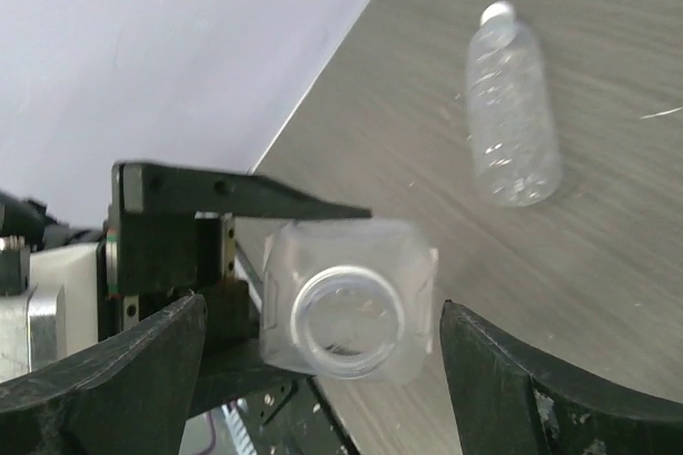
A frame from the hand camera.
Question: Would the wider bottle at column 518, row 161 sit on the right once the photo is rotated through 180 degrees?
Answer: no

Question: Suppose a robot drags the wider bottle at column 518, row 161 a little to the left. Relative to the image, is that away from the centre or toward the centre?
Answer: toward the centre

